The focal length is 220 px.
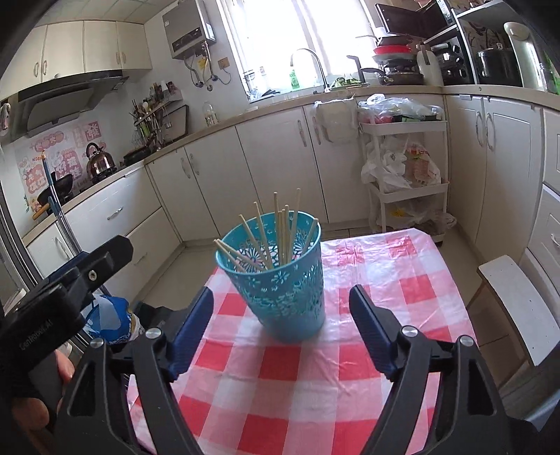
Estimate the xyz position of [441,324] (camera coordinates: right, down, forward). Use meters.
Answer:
(0.231, 0.130, 0.226)

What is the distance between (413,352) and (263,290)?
0.175 metres

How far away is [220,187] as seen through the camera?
4.104 feet

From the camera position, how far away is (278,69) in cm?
128.4

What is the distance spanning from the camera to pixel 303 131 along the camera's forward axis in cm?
97.9

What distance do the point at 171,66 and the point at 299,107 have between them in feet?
4.517

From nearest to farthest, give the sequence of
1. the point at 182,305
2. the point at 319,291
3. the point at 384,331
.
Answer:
the point at 384,331
the point at 319,291
the point at 182,305

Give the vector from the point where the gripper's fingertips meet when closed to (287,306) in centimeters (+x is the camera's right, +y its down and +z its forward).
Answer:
(0.5, 4.6, 10.8)

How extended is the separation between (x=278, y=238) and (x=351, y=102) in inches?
29.63

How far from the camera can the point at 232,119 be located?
100.9 cm

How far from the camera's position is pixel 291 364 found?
0.261 metres

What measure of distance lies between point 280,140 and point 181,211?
875 mm

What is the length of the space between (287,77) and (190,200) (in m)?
1.154

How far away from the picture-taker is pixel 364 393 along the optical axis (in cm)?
19.3

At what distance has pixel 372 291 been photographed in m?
0.330

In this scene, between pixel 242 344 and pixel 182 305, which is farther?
pixel 182 305

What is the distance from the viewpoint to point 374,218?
1024mm

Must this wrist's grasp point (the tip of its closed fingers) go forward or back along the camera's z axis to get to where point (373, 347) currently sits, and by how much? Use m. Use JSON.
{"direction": "back", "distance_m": 0.048}

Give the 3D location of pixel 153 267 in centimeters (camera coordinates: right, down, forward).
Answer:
(-87.5, 22.7, 127.9)

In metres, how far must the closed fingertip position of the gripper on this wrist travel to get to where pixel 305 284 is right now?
0.107

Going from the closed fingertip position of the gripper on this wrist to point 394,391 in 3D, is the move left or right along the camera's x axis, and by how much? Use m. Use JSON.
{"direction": "right", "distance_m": 0.035}

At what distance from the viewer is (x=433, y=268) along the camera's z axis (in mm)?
315

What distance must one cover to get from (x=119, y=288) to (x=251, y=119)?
1.210m

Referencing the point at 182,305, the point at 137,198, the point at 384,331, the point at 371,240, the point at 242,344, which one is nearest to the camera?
the point at 384,331

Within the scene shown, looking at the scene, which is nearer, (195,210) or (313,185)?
(313,185)

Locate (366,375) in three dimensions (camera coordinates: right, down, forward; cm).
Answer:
(10.7, 17.8, 21.4)

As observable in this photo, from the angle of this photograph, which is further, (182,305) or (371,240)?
(182,305)
